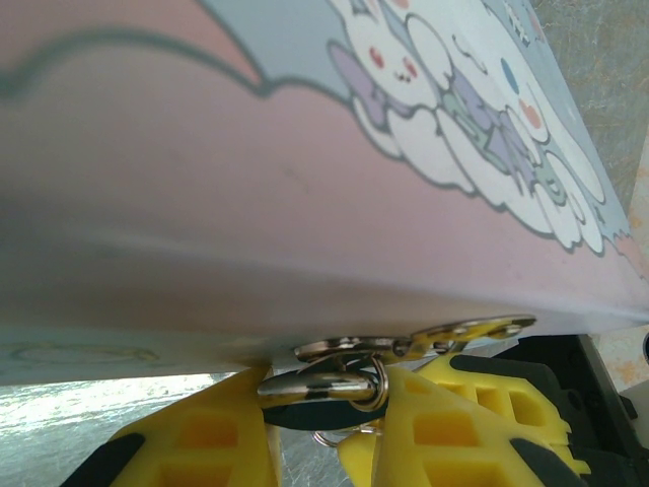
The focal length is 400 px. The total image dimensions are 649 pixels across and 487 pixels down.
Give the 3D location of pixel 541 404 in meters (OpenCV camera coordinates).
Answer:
(0.068, 0.049, 0.122)

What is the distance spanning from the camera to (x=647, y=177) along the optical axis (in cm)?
55.8

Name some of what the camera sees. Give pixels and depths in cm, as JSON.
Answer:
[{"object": "padlock", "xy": [303, 416], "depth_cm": 7.1}]

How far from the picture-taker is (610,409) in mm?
132

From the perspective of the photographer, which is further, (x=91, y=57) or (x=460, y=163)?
(x=460, y=163)

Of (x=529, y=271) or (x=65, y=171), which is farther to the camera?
(x=529, y=271)

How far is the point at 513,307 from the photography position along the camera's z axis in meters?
0.063

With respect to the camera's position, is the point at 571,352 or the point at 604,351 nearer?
the point at 571,352

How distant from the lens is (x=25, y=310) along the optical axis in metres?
0.039

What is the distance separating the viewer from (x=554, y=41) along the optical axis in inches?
11.94

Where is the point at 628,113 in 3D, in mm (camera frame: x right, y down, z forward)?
(343, -146, 439)

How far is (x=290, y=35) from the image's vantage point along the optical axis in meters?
0.044

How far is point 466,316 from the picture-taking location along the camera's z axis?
0.061 m

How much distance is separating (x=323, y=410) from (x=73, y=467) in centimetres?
12.1

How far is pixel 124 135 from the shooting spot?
3.0 cm

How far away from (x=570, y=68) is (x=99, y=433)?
0.406 metres

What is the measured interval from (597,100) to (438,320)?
1.406 feet
